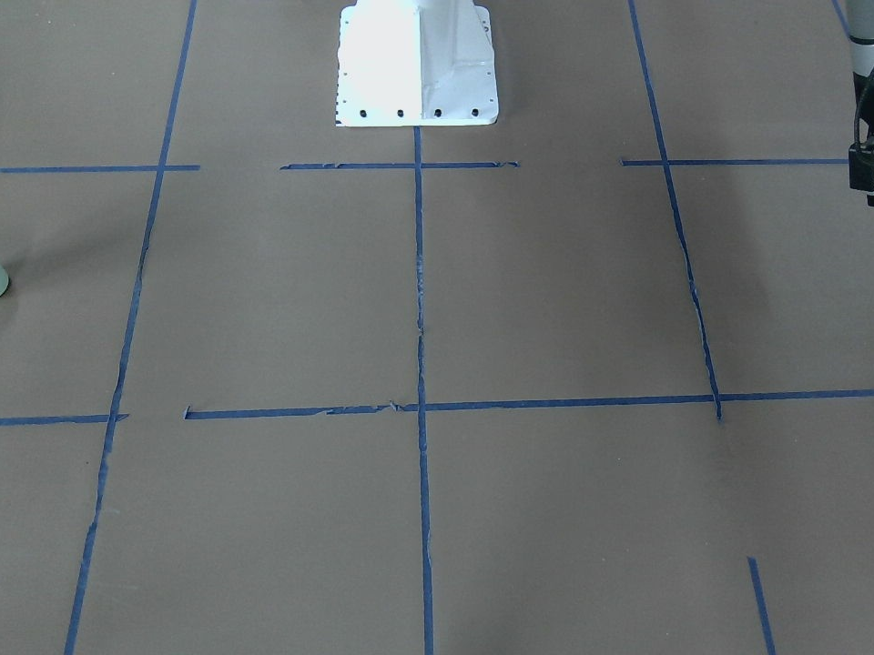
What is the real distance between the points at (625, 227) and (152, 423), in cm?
72.5
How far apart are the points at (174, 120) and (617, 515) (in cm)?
89.9
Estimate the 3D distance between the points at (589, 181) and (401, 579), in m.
0.654
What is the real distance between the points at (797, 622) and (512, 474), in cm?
37.8
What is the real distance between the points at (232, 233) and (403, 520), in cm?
49.0
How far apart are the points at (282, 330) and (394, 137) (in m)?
0.369
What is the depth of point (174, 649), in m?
0.706
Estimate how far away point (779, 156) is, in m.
1.036
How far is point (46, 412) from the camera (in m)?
0.809
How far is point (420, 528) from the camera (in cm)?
77.3
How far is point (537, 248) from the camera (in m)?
0.944
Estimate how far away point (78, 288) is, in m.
0.884
